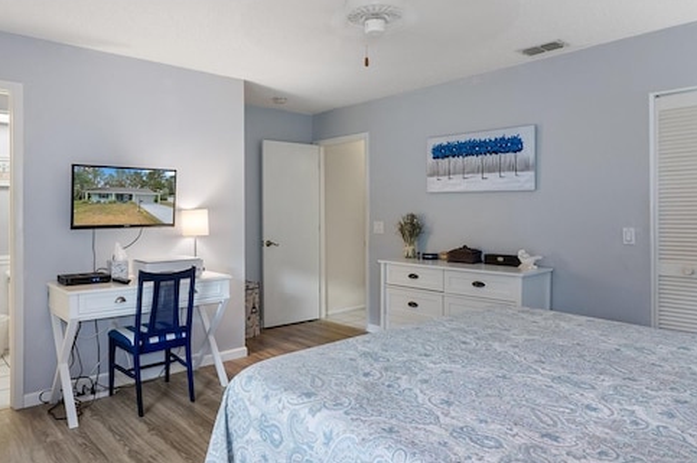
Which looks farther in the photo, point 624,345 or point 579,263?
point 579,263

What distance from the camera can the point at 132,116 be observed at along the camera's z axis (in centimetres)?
350

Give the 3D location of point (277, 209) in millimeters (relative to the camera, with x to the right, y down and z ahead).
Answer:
(-778, -241, 5345)

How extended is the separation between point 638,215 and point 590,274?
0.51 metres

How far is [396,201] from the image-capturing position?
4933 millimetres

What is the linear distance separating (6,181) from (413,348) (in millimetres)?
4213

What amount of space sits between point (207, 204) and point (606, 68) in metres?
3.09

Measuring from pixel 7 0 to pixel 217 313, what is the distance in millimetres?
2299

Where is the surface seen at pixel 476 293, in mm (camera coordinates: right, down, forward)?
(940, 452, 3785)

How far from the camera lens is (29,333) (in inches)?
122

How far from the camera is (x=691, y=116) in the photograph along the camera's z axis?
10.5 ft

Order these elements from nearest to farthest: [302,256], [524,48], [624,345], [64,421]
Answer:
[624,345] < [64,421] < [524,48] < [302,256]

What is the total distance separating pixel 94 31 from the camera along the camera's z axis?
115 inches

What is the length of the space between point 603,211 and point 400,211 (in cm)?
182

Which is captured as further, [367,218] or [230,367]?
[367,218]

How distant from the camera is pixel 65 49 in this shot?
3.15 meters

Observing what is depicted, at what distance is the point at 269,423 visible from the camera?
5.03 ft

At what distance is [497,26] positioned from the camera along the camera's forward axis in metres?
3.10

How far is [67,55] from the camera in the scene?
316 centimetres

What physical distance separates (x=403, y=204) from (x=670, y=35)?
7.95 ft

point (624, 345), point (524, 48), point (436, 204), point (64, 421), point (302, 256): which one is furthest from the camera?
point (302, 256)

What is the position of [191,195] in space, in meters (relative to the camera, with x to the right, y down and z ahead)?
(-1.26, -0.29, 3.86)

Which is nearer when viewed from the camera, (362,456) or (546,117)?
(362,456)
